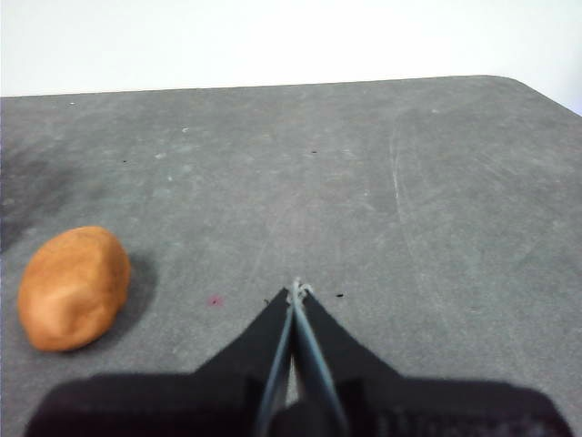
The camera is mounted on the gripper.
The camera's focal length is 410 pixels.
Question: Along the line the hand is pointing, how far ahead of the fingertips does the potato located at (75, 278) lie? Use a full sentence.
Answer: The gripper's remaining advance to be level with the potato located at (75, 278) is 0.095 m.

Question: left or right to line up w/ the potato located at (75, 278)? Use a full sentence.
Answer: To line up with the potato located at (75, 278), the gripper must shift left.

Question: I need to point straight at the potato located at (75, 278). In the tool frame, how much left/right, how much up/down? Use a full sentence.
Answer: To center the potato located at (75, 278) on the tool axis, the gripper moves 0.128 m left and 0.047 m down.

